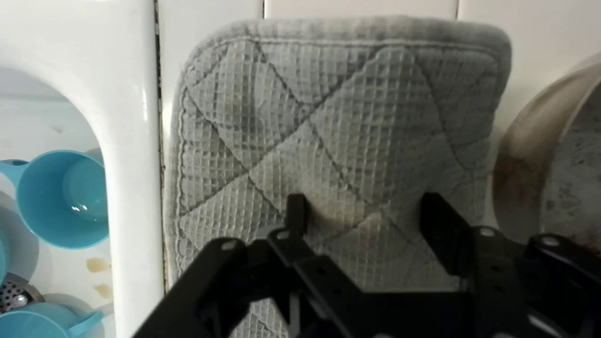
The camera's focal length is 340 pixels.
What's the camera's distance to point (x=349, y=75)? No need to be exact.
Around 13 cm.
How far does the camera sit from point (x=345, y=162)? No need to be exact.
Point (x=345, y=162) sits about 14 cm away.
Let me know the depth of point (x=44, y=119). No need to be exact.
The camera is 36 cm from point (x=44, y=119).
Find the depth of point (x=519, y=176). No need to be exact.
Somewhere near 19 cm.
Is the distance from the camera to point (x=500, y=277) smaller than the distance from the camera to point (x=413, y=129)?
Yes.
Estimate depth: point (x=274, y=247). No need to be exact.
12 cm, roughly.
